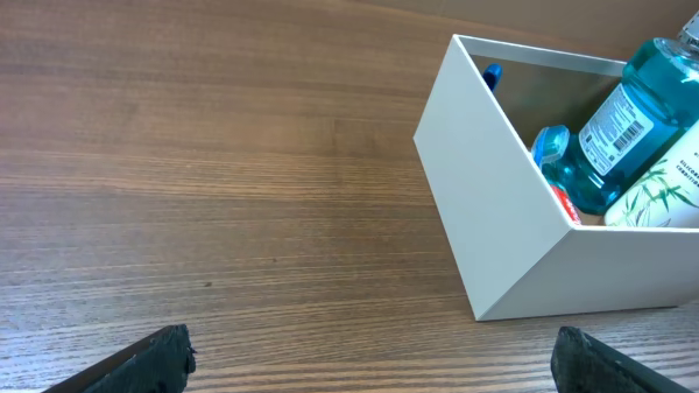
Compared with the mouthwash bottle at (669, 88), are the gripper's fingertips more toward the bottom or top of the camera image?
Bottom.
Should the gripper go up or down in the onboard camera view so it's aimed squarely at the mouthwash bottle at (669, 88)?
Up.
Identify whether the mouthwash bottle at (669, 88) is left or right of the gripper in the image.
Right.
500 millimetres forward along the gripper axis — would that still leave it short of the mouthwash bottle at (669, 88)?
No.
